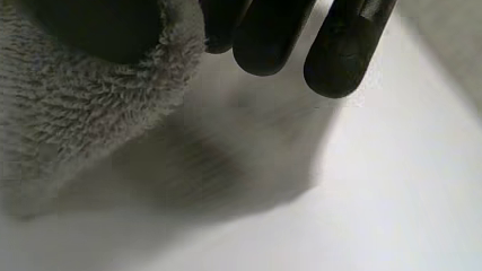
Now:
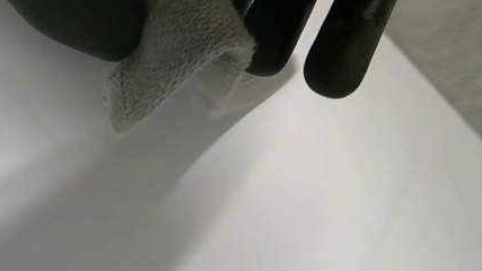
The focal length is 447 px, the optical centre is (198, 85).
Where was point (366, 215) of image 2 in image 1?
out of view
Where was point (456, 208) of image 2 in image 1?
out of view
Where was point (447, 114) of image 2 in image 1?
out of view
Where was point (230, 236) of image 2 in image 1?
out of view
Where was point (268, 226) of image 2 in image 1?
out of view
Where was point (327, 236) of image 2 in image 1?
out of view
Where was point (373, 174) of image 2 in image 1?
out of view
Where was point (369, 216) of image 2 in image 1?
out of view
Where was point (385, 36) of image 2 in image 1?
out of view
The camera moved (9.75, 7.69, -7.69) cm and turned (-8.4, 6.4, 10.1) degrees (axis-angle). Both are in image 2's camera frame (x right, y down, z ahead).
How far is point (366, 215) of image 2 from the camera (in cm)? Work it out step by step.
Same point in image 1: out of view, so can't triangulate
Depth ≈ 37.2 cm
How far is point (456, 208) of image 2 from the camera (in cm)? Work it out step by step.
Same point in image 1: out of view, so can't triangulate
Depth ≈ 47.3 cm
